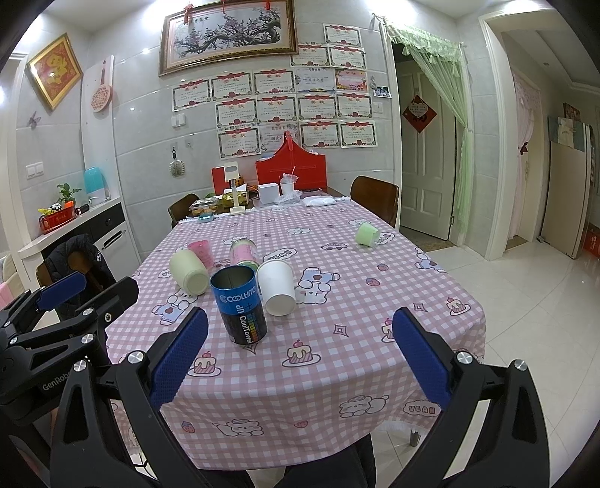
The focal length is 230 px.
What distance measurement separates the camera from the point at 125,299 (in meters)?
0.115

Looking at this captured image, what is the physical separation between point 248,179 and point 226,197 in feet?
1.359

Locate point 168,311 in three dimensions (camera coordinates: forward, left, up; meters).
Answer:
(0.410, 0.269, -0.138)

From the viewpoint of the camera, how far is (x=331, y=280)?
1.593 ft

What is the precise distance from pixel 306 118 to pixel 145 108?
1.160m

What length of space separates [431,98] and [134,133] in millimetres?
2688

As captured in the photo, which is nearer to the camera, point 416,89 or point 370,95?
point 370,95

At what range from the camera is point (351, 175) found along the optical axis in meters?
1.595

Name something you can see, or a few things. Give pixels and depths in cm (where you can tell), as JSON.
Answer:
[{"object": "tiled floor", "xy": [525, 319]}, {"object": "white paper cup", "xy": [277, 287], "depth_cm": 38.4}]

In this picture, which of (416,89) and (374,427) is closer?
(374,427)

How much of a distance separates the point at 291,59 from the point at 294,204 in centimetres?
106.5

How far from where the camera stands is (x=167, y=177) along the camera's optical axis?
1378 mm

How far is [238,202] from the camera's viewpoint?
1.055 metres

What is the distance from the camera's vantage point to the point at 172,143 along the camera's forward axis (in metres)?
1.296

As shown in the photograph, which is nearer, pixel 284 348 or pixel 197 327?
pixel 197 327

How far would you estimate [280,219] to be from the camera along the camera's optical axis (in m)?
0.893

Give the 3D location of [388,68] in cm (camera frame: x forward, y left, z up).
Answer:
(128.6, -68.2, 134.1)

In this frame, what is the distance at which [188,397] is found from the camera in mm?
246
